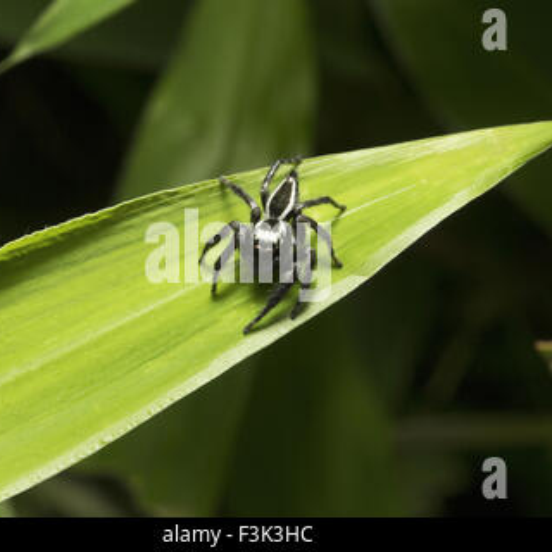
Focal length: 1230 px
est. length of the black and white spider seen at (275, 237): 14 mm
